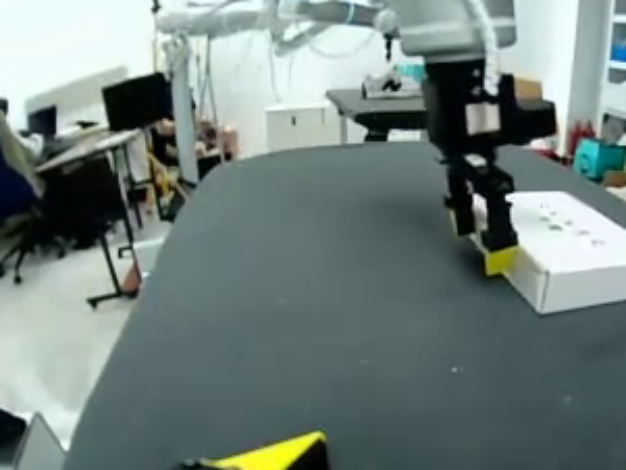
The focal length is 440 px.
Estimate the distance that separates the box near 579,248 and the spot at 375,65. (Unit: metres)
Around 3.19 m.

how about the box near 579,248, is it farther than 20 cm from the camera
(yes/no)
Yes.

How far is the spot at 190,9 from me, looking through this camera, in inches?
Around 64 in.

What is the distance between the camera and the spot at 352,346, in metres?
Around 0.33 m.

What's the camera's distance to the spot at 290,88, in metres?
Around 3.29 m.

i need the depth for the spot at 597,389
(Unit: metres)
Around 0.24 m.

